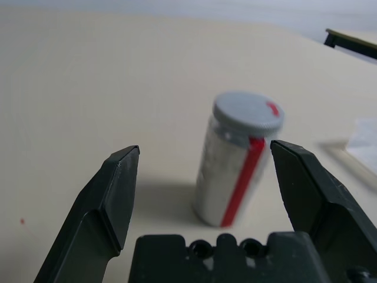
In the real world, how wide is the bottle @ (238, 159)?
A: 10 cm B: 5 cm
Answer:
B: 5 cm
